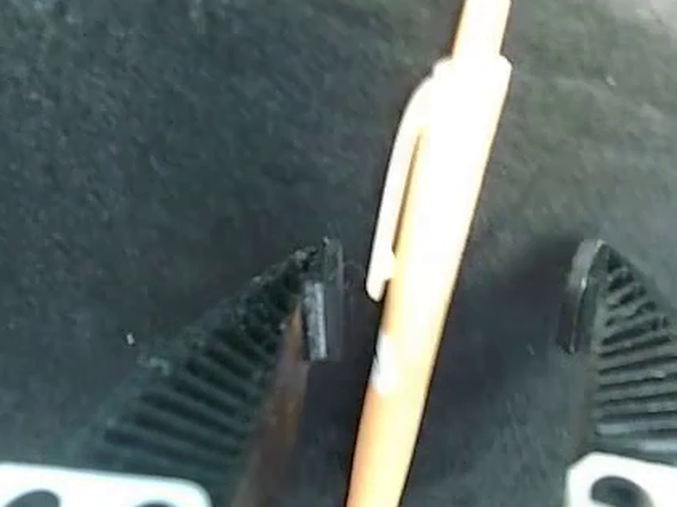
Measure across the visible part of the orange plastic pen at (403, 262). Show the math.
True size ~ 1.6 cm
Opposite edges: (371, 254), (456, 276)
Size in the image = sqrt((456 - 371)**2 + (276 - 254)**2) = 88 px
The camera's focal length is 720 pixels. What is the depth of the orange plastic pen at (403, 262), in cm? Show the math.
Distance from the camera = focal length * true size / size in the image = 720 * 1.6 / 88 = 13.1 cm
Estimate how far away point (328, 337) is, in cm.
11.9
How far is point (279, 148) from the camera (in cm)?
12.4
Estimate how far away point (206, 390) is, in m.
0.095
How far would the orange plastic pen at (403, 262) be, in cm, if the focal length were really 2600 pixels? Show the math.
Distance from the camera = focal length * true size / size in the image = 2600 * 1.6 / 88 = 47.3 cm
